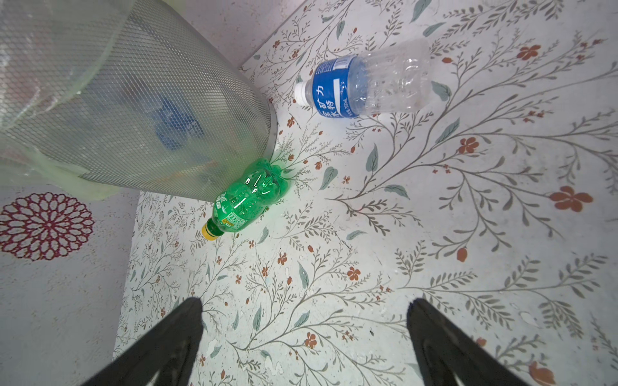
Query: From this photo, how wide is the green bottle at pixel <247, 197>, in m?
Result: 0.057 meters
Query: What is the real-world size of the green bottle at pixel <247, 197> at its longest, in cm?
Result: 15.3 centimeters
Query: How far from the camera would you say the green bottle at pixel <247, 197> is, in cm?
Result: 29.4 centimeters
